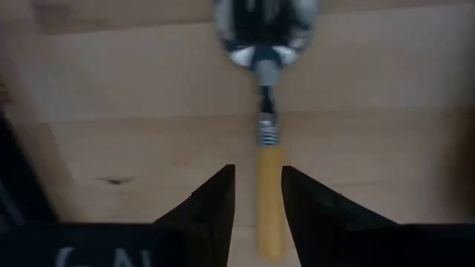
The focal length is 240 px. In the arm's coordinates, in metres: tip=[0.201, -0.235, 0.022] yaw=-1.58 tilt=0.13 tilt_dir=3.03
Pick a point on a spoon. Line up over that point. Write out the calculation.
Spoon: at (269, 141)
Where the gripper would land: (257, 138)
Error right in the picture ≈ 0.007 m
Error up in the picture ≈ -0.001 m
Picture right, in the arm's axes = (cos(yaw), sin(yaw)) = (cos(-1.58), sin(-1.58)) = (-0.009, -1.000)
Picture up, in the arm's axes = (-sin(yaw), cos(yaw)) = (1.000, -0.009)
Move = error right × picture right + error up × picture up = 0.007 × (-0.009, -1.000) + (-0.001) × (1.000, -0.009) = (-0.001, -0.007) m
New position = tip + move = (0.201, -0.235) + (-0.001, -0.007) = (0.200, -0.242) m
Distance to move = √((-0.001)² + (-0.007)²) = 0.007 m
Lined up before moving (within 0.02 m)? 0.007 < 0.02, so yes
